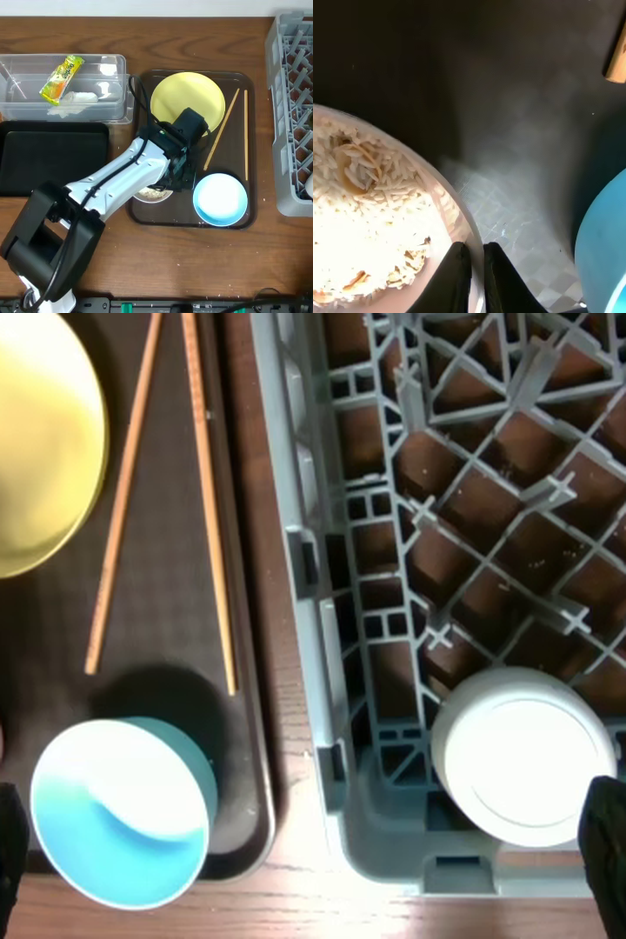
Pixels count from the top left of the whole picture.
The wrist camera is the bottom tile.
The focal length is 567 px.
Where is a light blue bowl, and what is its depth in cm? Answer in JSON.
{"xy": [119, 818], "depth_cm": 38.3}
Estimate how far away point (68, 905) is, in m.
0.411
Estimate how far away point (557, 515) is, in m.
0.296
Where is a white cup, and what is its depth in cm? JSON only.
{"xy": [525, 755], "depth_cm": 19.8}
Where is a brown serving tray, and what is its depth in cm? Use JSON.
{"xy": [245, 818], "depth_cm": 36.5}
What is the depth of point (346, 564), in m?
0.316
